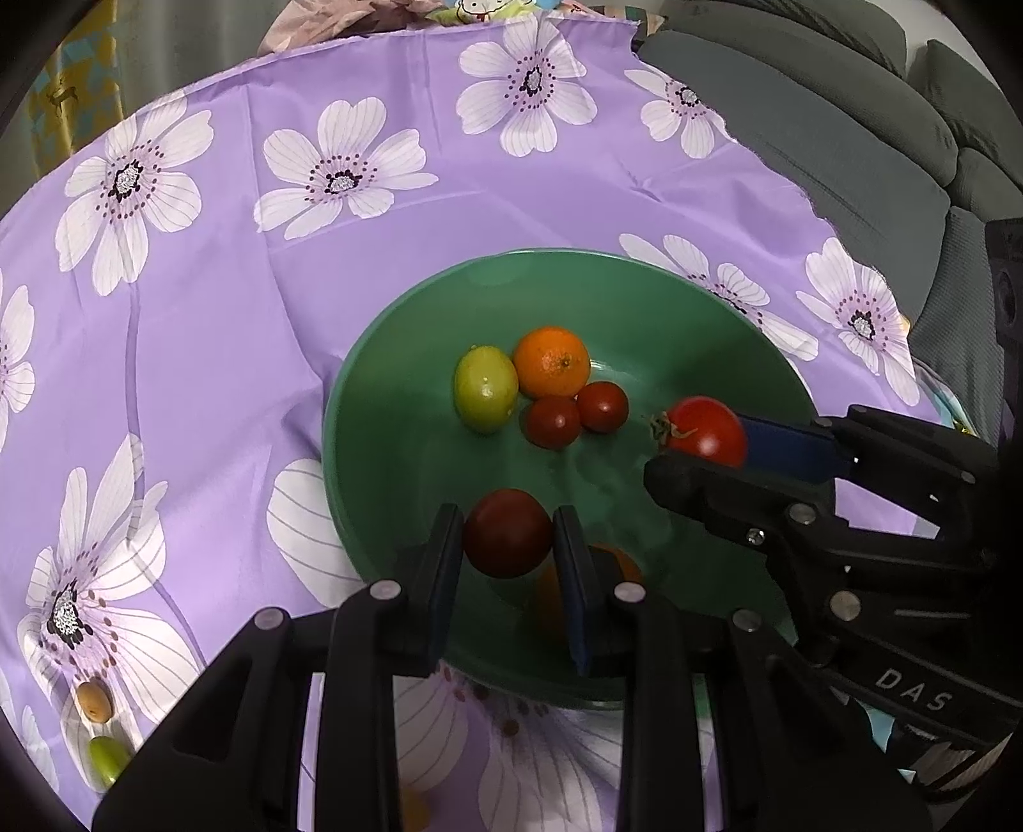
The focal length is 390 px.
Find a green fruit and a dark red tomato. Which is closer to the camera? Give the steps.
Green fruit: at (484, 374), depth ≈ 20.0 cm
Dark red tomato: at (506, 536), depth ≈ 11.0 cm
Comparison: 11.0 < 20.0
Answer: dark red tomato
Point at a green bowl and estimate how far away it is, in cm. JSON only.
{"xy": [399, 454], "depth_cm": 17.9}
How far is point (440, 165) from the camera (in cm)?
44.9
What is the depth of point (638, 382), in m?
0.23
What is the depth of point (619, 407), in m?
0.21
